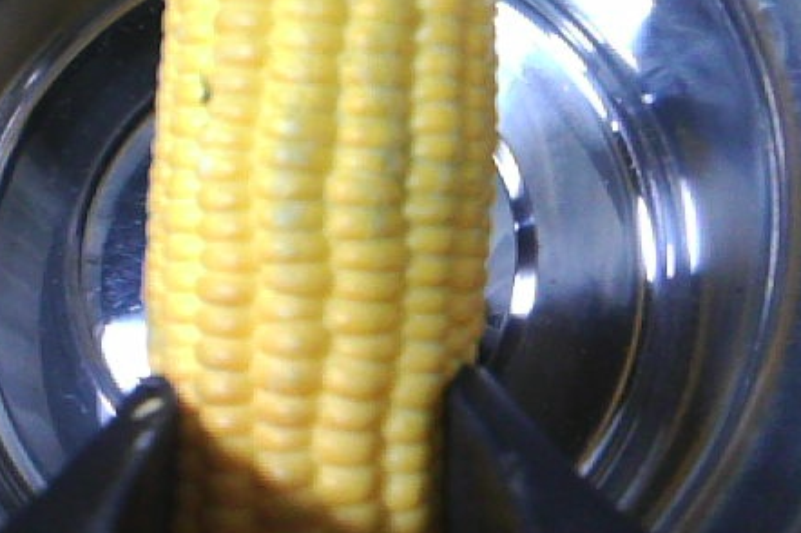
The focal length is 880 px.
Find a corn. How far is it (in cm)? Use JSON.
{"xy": [319, 191], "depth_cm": 10.4}
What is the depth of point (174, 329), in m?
0.109
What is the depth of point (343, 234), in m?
0.104
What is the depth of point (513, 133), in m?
0.237
